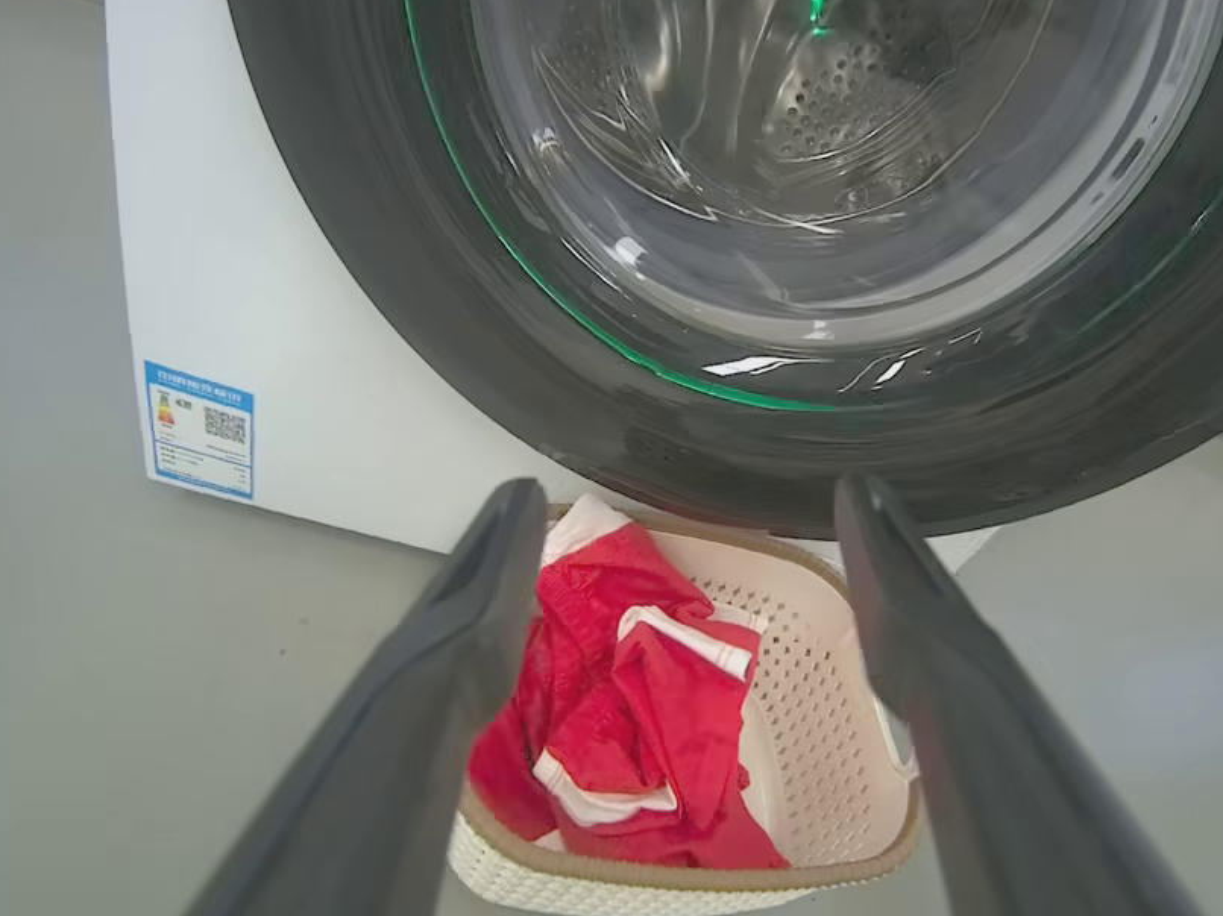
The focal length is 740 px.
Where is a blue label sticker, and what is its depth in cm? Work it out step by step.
Position in the image: (199, 411)
Edge pixels: (150, 429), (252, 429)
Size in the image = 252 - 150 = 102 px
True size ≈ 6.9 cm
Distance from the camera = focal length × true size / size in the image = 740 × 6.9 / 102 = 50.1 cm
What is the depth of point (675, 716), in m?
0.441
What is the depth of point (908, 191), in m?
0.412
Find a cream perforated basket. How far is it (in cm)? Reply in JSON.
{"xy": [833, 793], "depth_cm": 53.0}
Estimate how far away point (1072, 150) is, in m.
0.374
